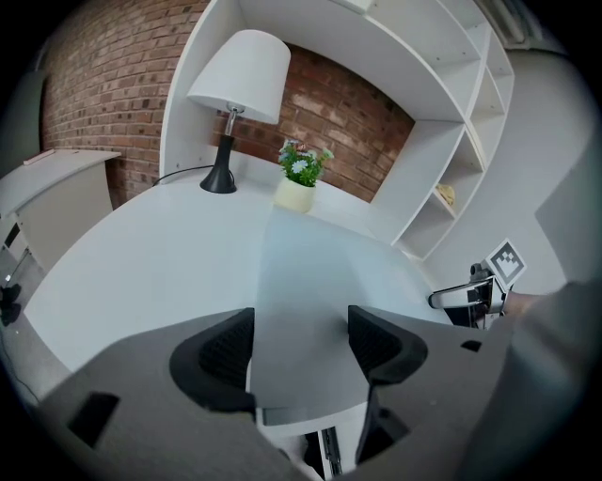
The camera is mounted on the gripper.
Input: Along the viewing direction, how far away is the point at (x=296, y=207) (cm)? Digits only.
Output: 37.9
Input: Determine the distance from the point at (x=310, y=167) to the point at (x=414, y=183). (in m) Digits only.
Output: 0.373
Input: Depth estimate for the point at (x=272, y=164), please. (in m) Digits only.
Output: 0.472
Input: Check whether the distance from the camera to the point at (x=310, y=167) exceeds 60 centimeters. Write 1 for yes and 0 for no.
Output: 0
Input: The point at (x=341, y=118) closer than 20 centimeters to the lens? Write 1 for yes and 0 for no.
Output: 0
